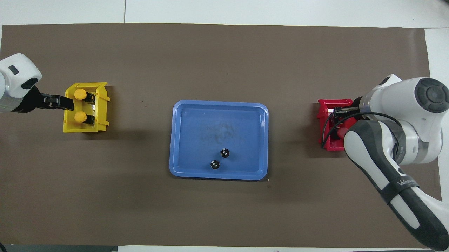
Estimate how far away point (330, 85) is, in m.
0.876
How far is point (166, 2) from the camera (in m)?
0.915
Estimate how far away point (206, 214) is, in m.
0.821
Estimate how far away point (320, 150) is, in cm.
84.6
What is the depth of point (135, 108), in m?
0.871
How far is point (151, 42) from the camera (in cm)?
88.9
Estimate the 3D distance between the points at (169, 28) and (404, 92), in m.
0.761
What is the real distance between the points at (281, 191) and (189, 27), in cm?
67.9
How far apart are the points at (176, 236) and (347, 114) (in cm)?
66.6
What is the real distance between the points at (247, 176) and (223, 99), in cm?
28.6
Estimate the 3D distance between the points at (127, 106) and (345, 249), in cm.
90.3
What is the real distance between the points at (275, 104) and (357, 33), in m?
0.408
